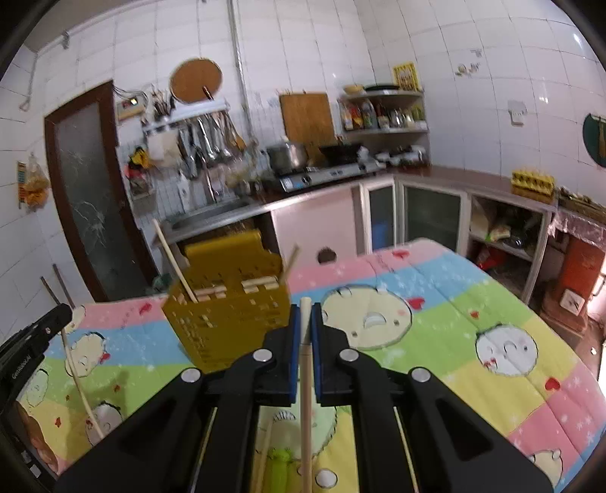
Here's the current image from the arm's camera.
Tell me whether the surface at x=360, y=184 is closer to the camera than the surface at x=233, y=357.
Nope
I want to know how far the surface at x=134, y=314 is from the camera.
~41.6 cm
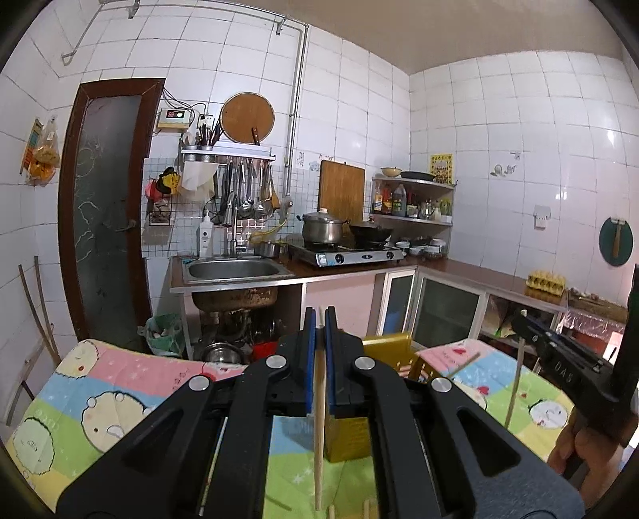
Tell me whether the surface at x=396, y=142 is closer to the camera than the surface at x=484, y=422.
Nope
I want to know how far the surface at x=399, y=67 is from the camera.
~199.5 cm
